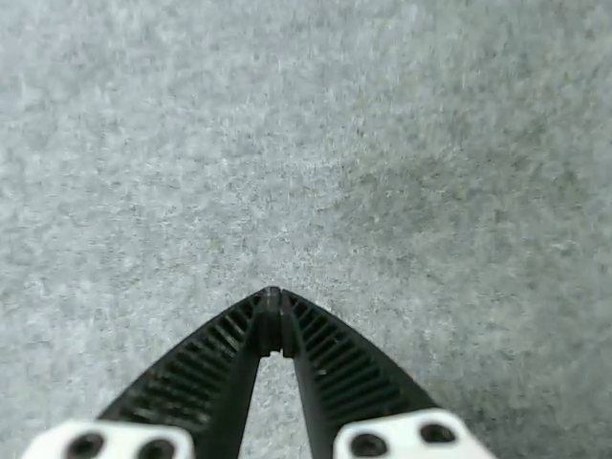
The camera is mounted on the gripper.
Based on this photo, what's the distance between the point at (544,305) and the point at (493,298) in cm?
2.0
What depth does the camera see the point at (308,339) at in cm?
10.5
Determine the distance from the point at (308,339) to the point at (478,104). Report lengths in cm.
13.1
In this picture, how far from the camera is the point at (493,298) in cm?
17.9
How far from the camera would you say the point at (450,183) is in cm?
18.1
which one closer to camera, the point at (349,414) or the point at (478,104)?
point at (349,414)
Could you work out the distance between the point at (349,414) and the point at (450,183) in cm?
12.5
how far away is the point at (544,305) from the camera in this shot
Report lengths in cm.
17.6
